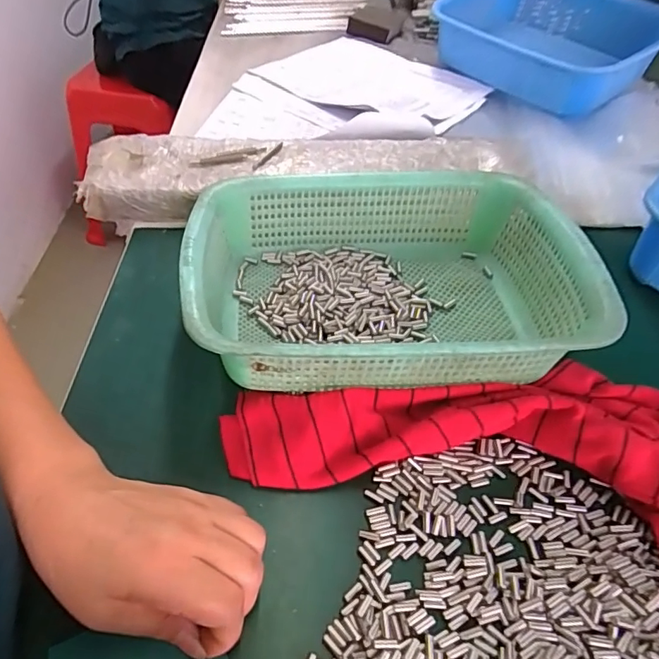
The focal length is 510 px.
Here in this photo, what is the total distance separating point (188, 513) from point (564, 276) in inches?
12.74

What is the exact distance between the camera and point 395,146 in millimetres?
597

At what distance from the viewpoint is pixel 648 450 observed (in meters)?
0.340

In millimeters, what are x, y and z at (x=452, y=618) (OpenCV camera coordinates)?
(70, 166, 292)

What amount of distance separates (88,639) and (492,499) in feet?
0.862

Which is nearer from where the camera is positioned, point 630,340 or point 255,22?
point 630,340

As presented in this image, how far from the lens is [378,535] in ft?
1.054

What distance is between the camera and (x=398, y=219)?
1.637 feet

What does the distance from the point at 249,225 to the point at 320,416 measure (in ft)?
0.695

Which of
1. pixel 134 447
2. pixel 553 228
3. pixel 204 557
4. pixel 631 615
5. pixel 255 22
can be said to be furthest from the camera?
pixel 255 22

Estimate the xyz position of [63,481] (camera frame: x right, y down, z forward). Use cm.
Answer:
(-14.6, 8.4, 26.1)

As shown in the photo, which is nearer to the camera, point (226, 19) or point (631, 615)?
point (631, 615)

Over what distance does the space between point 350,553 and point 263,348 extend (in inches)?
5.46

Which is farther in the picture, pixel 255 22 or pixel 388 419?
pixel 255 22

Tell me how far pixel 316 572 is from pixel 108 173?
1.390ft

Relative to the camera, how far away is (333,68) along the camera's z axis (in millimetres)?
805

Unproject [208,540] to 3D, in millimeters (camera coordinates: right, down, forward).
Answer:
(-64, 112, 259)

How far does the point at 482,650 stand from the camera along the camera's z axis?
281 mm

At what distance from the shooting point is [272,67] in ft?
2.645

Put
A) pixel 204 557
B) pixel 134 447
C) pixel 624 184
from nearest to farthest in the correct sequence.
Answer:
pixel 204 557, pixel 134 447, pixel 624 184

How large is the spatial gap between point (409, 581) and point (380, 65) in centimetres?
76.2

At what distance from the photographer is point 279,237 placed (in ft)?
1.622

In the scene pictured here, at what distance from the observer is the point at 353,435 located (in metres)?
0.356
